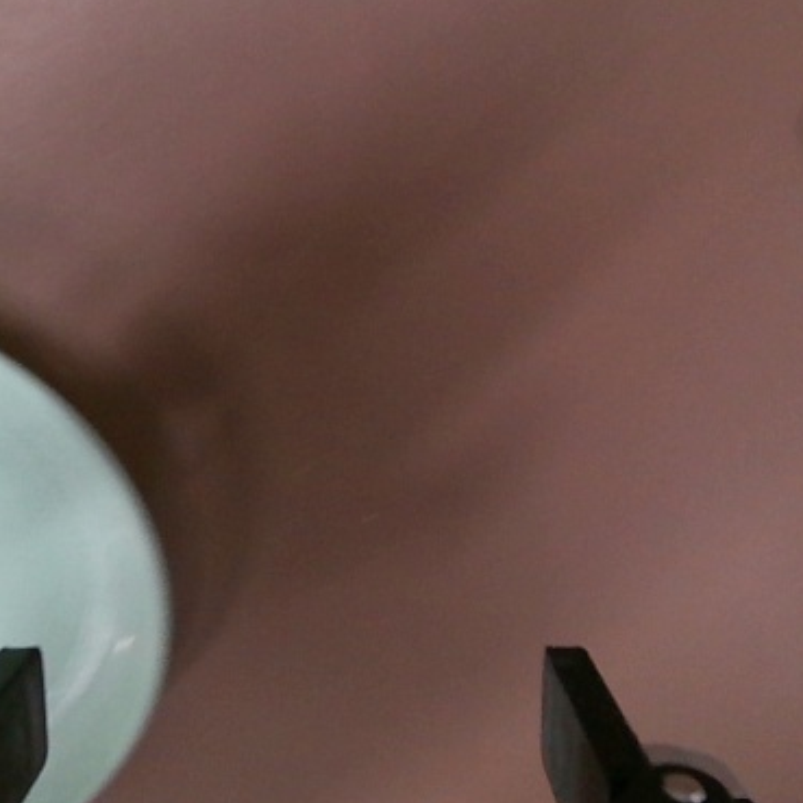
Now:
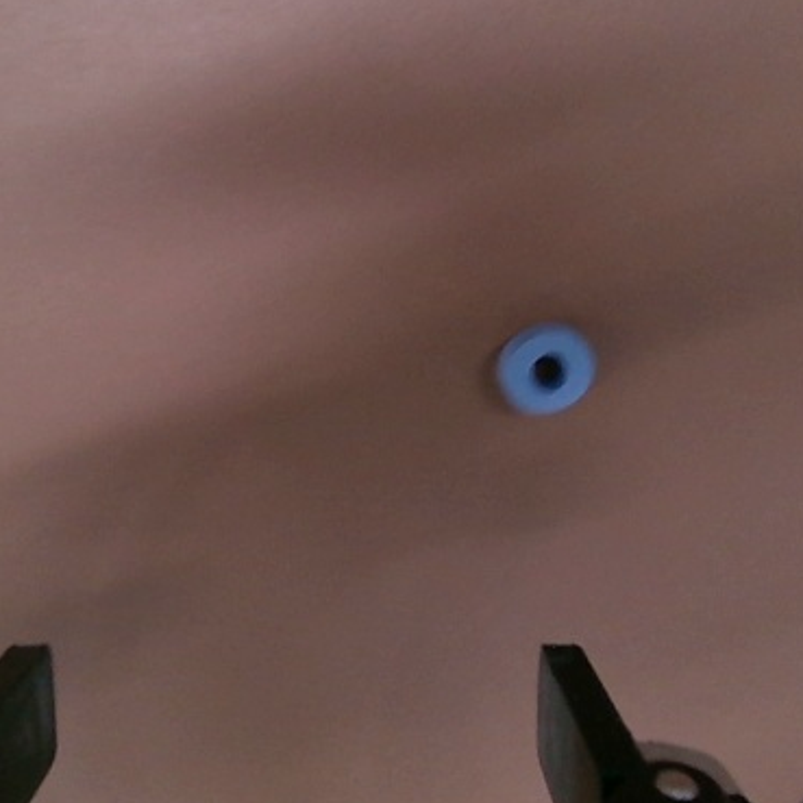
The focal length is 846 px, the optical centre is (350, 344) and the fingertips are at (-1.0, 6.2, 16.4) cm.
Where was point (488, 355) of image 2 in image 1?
out of view
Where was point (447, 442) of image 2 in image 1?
[790, 202]
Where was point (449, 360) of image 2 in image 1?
[774, 122]
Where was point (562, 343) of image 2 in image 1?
out of view
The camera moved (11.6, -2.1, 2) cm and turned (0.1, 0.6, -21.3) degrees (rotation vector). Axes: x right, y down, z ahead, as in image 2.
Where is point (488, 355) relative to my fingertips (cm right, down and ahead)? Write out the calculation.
In image 1: out of view, so can't triangulate
Depth by eye ~ 23.7 cm
Right of the camera = (x - centre x) * depth / focal length = (488 - 350) * 23.7 / 846 = 3.9 cm
Down from the camera = (y - centre y) * depth / focal length = (355 - 344) * 23.7 / 846 = 0.3 cm
From the fingertips = (right, down, depth) - fingertips = (3.9, 0.3, 23.7) - (-1.0, 6.2, 16.4) = (4.9, -5.9, 7.3) cm
Between the fingers? no
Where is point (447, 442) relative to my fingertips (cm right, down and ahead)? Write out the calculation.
In image 1: (790, 202)
Lens distortion: small
Corrected for the turn = (790, 202) rotated by (-0.1, -0.6, 21.3) degrees = (800, 371)
Disparity in x = 800 - 447 = 353 px
Pixels from centre = 800 - 350 = 450 px
Depth = (focal length * move right - pixels from centre * move ahead) / disparity = (846 * 11.6 - 450 * 2) / 353 = (9813.6 - 900) / 353 = 8913.6 / 353 = 25.3 cm
Right of the camera = (x - centre x) * depth / focal length = (447 - 350) * 25.3 / 846 = 2.9 cm
Down from the camera = (y - centre y) * depth / focal length = (442 - 344) * 25.3 / 846 = 2.9 cm
From the fingertips = (right, down, depth) - fingertips = (2.9, 2.9, 25.3) - (-1.0, 6.2, 16.4) = (3.9, -3.3, 8.9) cm
Between the fingers? no
